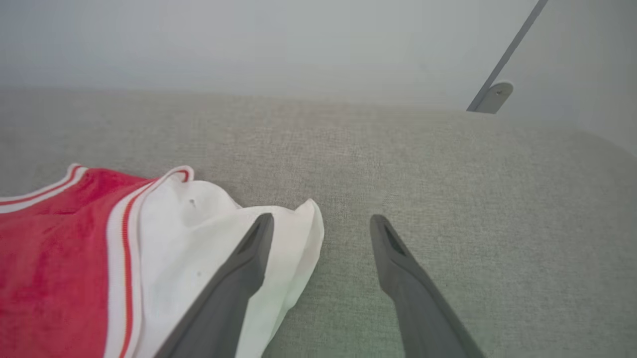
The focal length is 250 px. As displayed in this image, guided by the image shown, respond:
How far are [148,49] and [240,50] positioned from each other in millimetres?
132

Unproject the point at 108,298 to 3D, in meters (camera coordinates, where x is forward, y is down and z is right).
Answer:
(0.130, 0.065, -0.114)

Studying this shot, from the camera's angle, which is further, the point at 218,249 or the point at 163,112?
the point at 163,112

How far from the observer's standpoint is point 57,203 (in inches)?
6.37

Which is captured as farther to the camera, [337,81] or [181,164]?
[337,81]

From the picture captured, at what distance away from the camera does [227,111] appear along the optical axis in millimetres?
235

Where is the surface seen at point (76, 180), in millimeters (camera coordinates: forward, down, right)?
(173, 2, -175)

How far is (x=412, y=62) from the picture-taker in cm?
33.9

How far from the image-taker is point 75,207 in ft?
0.530

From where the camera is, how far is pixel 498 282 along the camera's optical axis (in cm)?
15.5

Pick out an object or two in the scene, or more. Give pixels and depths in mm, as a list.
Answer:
- bracket [492,97]: 437 mm
- sleeve [199,238]: 136 mm

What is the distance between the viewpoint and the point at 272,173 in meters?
0.191

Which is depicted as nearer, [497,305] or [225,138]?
[497,305]

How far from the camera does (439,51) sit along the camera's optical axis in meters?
0.324

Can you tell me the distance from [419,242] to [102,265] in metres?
0.193

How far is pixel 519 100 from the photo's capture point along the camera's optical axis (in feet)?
1.449

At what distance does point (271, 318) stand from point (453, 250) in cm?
12.3

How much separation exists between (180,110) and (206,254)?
0.161 m
